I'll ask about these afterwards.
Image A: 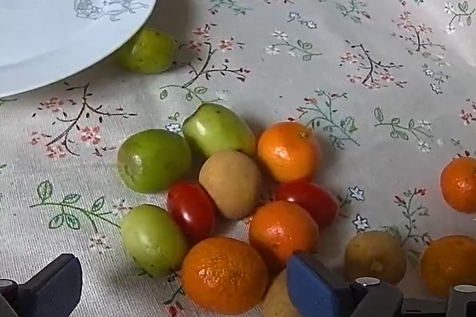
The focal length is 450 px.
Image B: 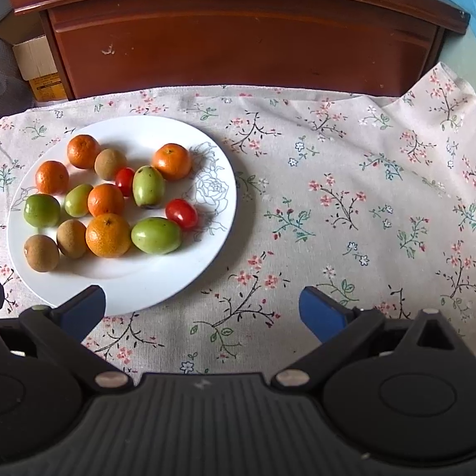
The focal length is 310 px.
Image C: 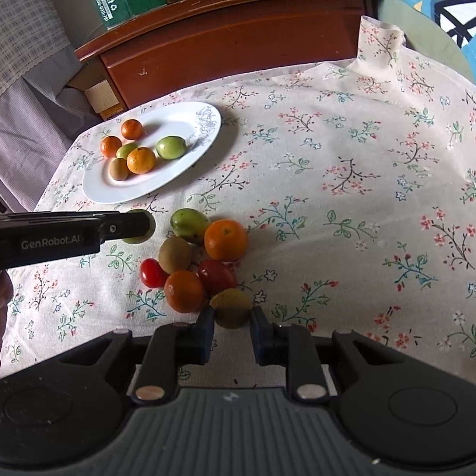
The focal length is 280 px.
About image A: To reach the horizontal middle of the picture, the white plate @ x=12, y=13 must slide right.
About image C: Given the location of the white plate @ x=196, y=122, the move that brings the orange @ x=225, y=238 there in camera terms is 4.2 centimeters left, 16.4 centimeters up and 14.2 centimeters forward.
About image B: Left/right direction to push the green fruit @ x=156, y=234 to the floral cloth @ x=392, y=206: right.
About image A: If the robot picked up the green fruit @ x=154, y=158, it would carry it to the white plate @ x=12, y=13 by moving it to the left in the frame.
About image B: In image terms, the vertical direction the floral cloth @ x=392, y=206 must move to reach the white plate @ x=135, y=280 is down.
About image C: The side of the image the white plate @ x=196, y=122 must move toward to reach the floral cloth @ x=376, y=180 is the right.
